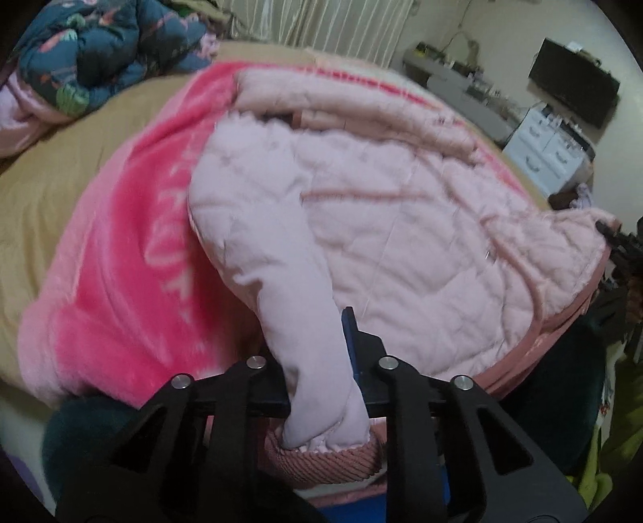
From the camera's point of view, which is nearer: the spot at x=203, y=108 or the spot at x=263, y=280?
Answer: spot at x=263, y=280
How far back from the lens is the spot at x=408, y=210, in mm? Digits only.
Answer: 212
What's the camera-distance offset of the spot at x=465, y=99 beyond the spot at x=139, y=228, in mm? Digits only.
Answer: 1351
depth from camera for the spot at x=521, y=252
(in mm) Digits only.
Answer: 243
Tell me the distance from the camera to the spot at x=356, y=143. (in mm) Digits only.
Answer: 304
